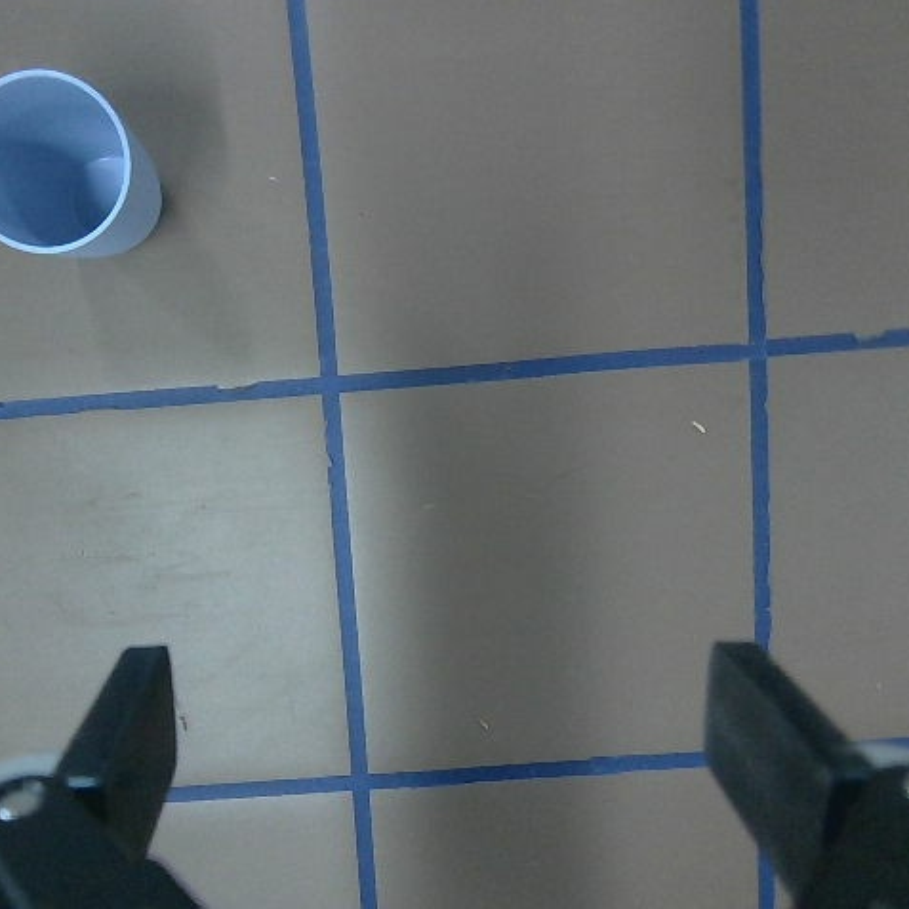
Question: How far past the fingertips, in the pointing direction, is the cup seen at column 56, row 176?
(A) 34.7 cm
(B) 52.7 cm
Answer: A

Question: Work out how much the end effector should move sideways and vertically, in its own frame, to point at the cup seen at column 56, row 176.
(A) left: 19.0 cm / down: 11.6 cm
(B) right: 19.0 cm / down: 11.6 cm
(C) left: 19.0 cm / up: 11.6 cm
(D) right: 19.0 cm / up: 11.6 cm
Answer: C

